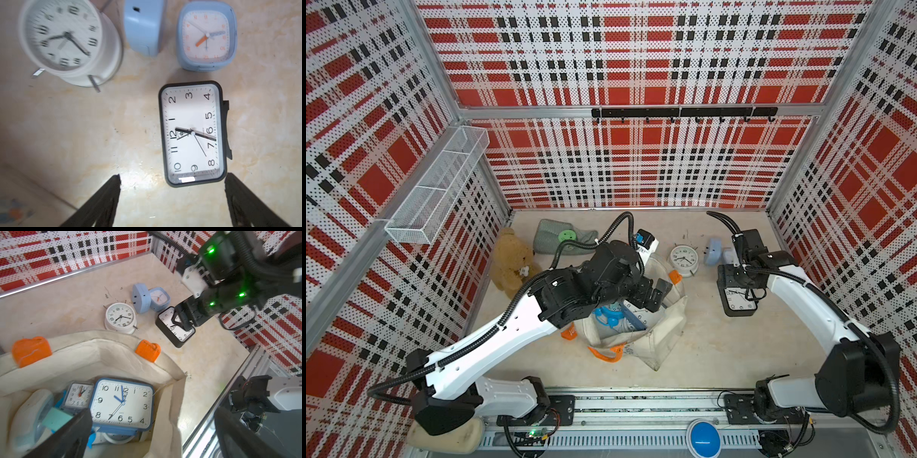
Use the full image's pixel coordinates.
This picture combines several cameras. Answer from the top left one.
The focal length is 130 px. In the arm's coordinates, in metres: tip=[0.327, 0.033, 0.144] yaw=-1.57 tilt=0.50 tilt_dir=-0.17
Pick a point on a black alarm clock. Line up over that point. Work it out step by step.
Black alarm clock: pixel (193, 133)
Where the gripper would land: (164, 149)
Offset right in the image: about 0.044 m
Offset up in the image: about 0.023 m
Image right, in the arm's axes = (cos(yaw), sin(yaw)) = (cos(-1.57), sin(-1.57)) = (0.001, -1.000)
Image up, in the arm's axes = (-sin(yaw), cos(yaw)) = (1.000, 0.001)
Move = offset right * image right + offset up * image up = 0.044 * (0.001, -1.000) + 0.023 * (1.000, 0.001) = (0.023, -0.044) m
New position = tip + move = (0.327, 0.033) + (0.023, -0.044) = (0.350, -0.011) m
Distance to move = sqrt(0.023^2 + (-0.044)^2) = 0.050 m
Already lined up (within 0.02 m)? 0.050 >= 0.02, so no
